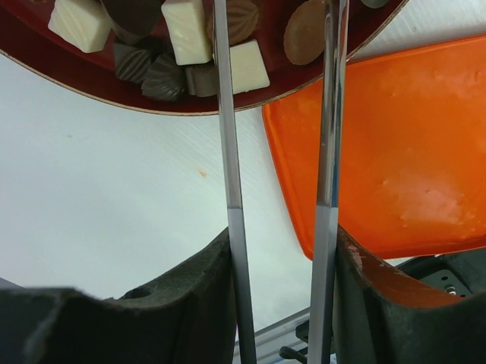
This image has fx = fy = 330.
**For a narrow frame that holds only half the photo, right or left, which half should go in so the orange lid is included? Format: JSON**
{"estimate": "right"}

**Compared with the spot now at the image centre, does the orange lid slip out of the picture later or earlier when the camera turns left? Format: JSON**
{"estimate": "earlier"}

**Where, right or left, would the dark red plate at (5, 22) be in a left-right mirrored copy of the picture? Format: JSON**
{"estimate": "right"}

